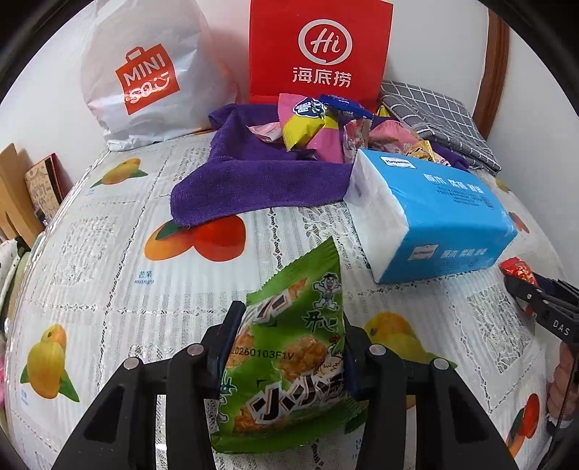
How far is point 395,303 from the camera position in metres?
0.134

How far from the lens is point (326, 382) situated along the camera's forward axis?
7.2 centimetres

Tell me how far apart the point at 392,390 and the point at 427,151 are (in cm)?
24.0

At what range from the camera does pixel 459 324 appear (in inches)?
4.78

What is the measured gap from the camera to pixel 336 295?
0.085m

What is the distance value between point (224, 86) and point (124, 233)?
0.268m

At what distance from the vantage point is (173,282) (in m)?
0.134

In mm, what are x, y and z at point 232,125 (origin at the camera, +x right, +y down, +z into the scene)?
(-64, -152, 233)

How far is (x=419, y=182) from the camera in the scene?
0.124 m

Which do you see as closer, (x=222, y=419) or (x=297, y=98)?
(x=222, y=419)

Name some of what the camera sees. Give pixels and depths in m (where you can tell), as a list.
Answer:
- tabletop (109,253): 0.143 m
- green snack packet (290,347): 0.077 m
- white plastic bag (145,72)
- blue tissue pack (434,217): 0.107 m
- purple towel (261,174): 0.165 m
- red paper bag (318,51)

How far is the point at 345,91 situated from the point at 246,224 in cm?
30.1

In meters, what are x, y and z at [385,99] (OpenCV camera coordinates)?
(0.191, -0.289, 0.318)

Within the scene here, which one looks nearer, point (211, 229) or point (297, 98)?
point (211, 229)

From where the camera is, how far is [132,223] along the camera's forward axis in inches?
6.54

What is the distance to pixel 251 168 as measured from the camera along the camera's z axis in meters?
0.161

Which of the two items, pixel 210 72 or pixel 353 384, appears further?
pixel 210 72

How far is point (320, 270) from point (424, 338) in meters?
0.096
